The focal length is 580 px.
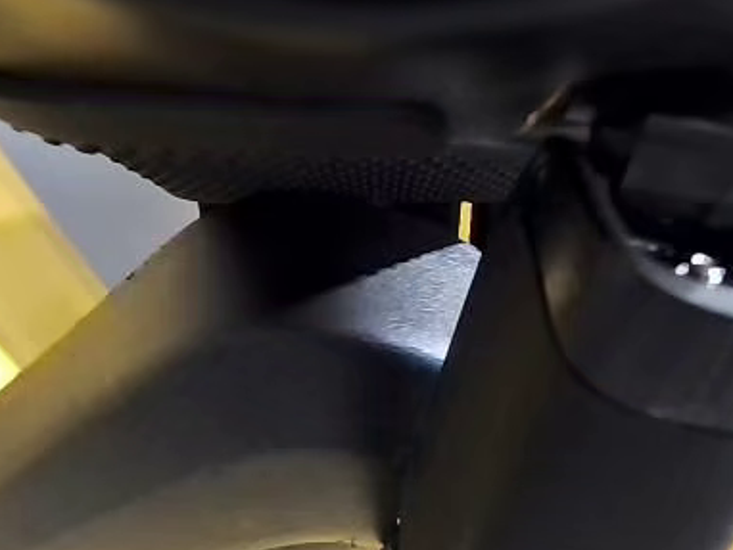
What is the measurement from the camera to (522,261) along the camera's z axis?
6.9cm

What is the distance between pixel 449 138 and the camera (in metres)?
0.067

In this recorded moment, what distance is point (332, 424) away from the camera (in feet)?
0.303

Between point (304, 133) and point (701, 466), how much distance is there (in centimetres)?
6.1

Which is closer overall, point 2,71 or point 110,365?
point 2,71

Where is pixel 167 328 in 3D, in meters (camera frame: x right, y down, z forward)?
(-0.034, 0.009, 0.098)

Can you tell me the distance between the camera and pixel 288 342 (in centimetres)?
9.0

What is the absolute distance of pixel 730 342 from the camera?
0.060 m

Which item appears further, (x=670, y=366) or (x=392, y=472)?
(x=392, y=472)

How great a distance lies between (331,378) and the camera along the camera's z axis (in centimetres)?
9.0

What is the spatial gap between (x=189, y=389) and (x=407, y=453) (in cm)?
3.7

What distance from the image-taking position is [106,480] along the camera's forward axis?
10.4 centimetres

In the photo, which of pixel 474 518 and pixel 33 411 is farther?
pixel 33 411

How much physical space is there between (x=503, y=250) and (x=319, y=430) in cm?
4.3

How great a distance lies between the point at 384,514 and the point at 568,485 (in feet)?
0.133

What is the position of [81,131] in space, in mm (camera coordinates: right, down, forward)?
(-32, -16, 67)

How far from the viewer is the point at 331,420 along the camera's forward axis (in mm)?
92

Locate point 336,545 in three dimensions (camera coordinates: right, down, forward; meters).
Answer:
(-0.006, 0.055, 0.115)

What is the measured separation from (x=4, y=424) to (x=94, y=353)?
0.104 feet

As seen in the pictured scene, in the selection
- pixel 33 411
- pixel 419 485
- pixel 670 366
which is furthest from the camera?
pixel 33 411

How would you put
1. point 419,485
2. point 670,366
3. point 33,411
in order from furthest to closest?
point 33,411 > point 419,485 > point 670,366

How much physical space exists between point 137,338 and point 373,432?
4.5cm

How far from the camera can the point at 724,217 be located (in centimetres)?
6.2
